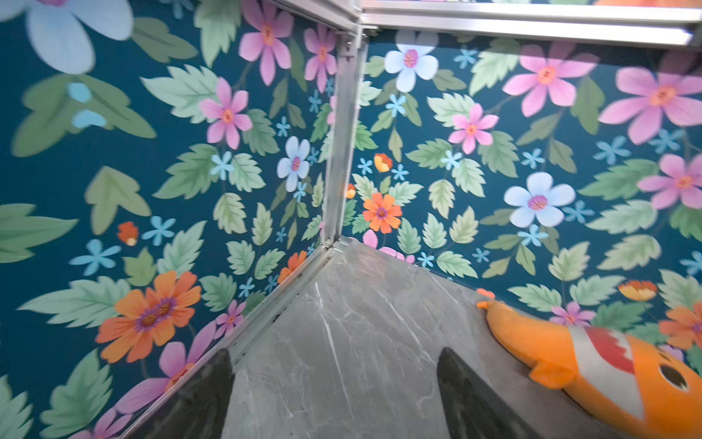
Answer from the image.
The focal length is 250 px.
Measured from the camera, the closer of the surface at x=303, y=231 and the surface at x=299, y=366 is the surface at x=299, y=366.
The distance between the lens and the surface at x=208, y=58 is 24.5 centimeters.
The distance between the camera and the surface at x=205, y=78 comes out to 24.9 centimeters.
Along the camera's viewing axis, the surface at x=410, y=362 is 33.4 centimeters out.
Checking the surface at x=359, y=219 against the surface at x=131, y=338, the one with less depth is the surface at x=131, y=338.
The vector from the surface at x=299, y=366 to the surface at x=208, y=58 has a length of 34.4 centimeters.
